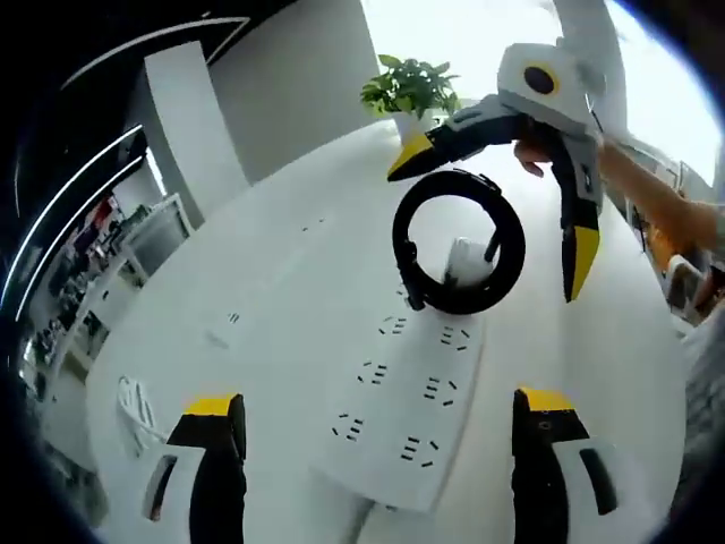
Input: I want to know how far the potted plant seen at 415,85 is from the camera. Use centimeters. Reply in plain English.
Output: Its depth is about 58.8 centimetres.
Input: I want to know how far the white desk seen at 261,307 is from the camera. Use centimeters. Reply in plain English.
Output: Its depth is about 28.4 centimetres.
Input: I want to know how far the white power strip seen at 415,391 is from the camera. Use centimeters. Reply in plain English.
Output: Its depth is about 17.5 centimetres.
Input: I want to know how far point 261,277 is from the camera. Use centimeters. Reply in plain English.
Output: Its depth is about 33.1 centimetres.
Input: I want to know how far point 276,237 is from the camera. Use centimeters. Reply in plain English.
Output: Its depth is about 41.1 centimetres.
Input: I want to know how far point 341,372 is from the camera. Use centimeters. Reply in plain English.
Output: Its depth is about 20.1 centimetres.
Input: Say the depth of point 418,326. Use centimeters. Reply in plain English.
Output: Looks like 21.8 centimetres.
Input: delta depth point 348,107 vs point 395,358? Use centimeters. Reply in plain English.
Output: The gap is 161.8 centimetres.
